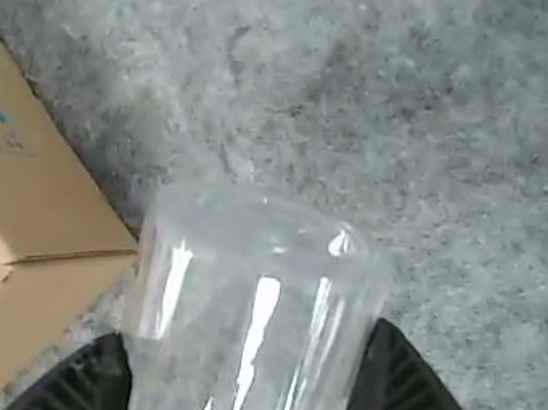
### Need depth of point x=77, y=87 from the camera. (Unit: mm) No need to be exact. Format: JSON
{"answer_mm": 223}

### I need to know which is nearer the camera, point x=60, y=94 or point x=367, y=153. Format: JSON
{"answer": "point x=367, y=153"}

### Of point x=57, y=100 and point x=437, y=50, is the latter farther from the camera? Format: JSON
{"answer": false}

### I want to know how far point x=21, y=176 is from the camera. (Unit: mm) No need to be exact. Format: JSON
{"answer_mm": 190}

